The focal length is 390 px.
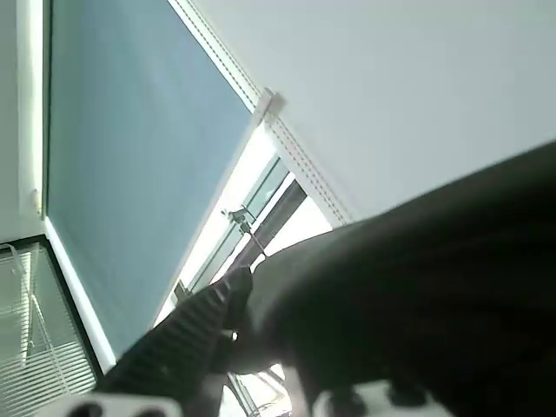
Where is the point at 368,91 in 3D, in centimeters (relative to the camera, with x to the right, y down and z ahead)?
(12.1, -14.0, 48.8)

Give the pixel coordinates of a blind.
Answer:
(113, 173)

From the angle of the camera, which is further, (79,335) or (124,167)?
(79,335)

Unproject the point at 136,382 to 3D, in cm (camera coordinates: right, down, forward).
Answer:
(-2.8, 3.7, 8.3)

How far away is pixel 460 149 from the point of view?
16.85 inches

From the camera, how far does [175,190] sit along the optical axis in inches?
34.57

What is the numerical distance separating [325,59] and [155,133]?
49.6cm

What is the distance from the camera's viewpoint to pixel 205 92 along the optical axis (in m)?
0.732

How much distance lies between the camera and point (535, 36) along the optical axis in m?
0.365

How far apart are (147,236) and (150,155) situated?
0.728ft

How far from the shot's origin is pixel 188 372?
0.288ft

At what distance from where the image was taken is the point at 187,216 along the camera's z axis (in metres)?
0.866

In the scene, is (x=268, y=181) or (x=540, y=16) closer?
(x=540, y=16)

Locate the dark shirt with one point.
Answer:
(435, 279)

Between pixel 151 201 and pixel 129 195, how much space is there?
118mm

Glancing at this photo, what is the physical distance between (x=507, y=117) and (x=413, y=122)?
0.095 meters

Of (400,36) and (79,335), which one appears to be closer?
(400,36)

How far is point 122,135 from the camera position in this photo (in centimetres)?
100.5

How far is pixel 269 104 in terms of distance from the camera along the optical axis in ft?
1.893
